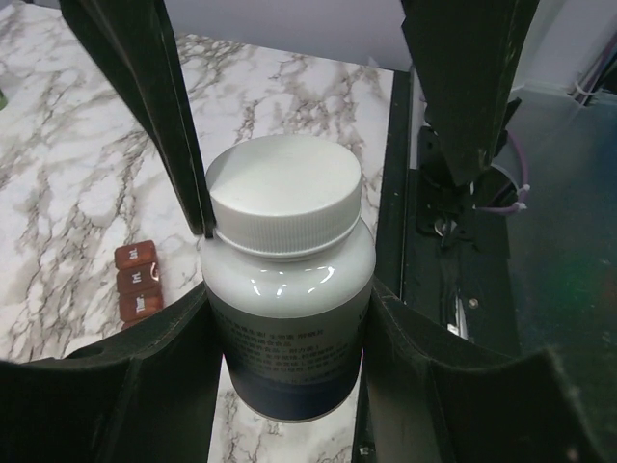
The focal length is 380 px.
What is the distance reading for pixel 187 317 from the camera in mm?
100

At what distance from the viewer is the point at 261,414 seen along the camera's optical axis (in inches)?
5.06

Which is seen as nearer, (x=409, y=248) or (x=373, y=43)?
(x=409, y=248)

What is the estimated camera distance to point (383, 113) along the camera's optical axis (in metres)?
0.589

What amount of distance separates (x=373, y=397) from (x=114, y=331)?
1.063 ft

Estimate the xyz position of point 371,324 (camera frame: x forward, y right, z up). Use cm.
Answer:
(11.7, 1.9, -2.7)

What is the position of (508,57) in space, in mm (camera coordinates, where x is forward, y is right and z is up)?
(100, 53, 48)

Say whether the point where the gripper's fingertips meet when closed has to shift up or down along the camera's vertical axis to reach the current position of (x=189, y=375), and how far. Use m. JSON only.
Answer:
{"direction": "down", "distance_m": 0.018}

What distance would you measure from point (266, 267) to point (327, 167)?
29mm

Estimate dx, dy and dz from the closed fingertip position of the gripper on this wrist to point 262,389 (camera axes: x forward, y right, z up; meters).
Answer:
(-0.034, -0.008, -0.028)

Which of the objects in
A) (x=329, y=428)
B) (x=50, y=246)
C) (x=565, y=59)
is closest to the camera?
(x=329, y=428)

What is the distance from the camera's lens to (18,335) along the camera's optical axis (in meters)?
0.351

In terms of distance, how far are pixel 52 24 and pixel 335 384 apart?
0.819 meters

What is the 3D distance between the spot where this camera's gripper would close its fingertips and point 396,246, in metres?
0.317

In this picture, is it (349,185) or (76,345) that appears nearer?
(349,185)

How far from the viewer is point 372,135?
0.556 m

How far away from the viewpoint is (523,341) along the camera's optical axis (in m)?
0.389

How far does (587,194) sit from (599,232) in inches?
2.68

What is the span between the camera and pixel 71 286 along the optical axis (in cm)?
38.3

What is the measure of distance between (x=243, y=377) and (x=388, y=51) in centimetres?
70.4

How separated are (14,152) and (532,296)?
0.655 meters

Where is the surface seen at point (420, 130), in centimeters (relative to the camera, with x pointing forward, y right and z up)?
(55.7, 16.2, 15.6)

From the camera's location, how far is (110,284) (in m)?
0.388

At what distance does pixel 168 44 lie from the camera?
0.073m

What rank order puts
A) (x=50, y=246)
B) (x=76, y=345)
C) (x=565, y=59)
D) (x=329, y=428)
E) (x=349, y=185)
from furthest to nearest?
(x=565, y=59)
(x=50, y=246)
(x=76, y=345)
(x=329, y=428)
(x=349, y=185)

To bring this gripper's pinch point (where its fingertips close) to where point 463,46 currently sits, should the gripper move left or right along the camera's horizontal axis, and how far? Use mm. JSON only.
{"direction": "right", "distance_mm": 51}
